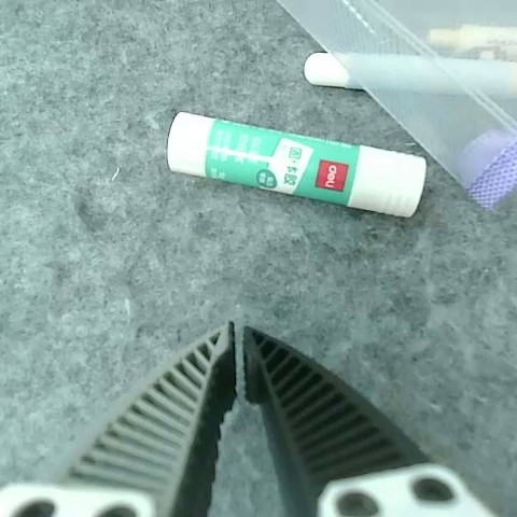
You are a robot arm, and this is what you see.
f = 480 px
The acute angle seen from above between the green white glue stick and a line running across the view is 12 degrees.
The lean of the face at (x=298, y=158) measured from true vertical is 74 degrees.
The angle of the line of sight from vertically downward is 18 degrees.
